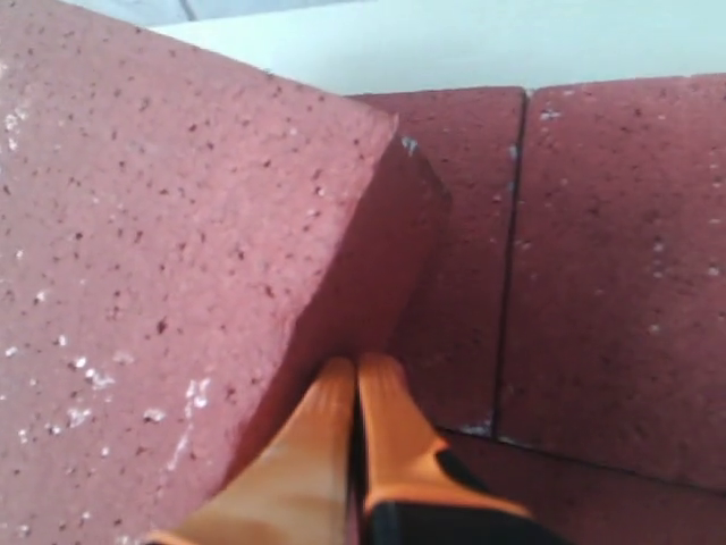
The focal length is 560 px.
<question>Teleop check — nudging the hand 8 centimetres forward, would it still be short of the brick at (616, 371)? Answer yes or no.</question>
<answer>no</answer>
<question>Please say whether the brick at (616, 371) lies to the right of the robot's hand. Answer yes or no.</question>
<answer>yes</answer>
